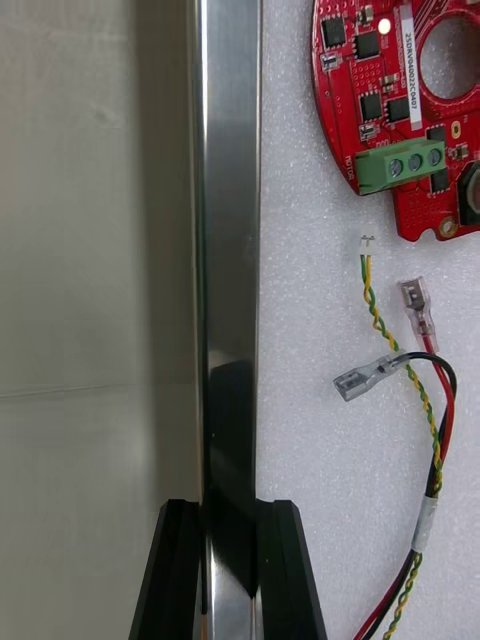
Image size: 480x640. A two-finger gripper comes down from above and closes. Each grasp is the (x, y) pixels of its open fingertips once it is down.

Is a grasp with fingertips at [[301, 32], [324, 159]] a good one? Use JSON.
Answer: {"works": false, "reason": "misses"}

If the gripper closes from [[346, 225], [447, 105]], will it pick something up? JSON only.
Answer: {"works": false, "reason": "slips"}

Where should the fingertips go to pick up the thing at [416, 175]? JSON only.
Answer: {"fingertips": [[393, 105], [407, 217]]}

